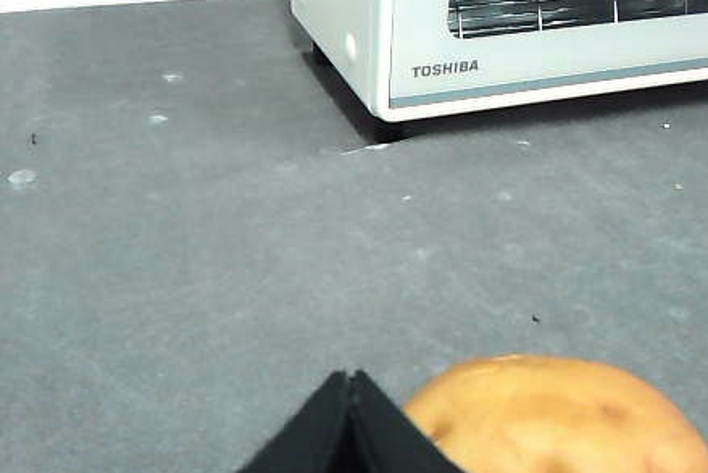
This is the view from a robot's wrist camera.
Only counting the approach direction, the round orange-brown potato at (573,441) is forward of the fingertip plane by 2 in.
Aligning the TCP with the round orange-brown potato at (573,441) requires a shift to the right.
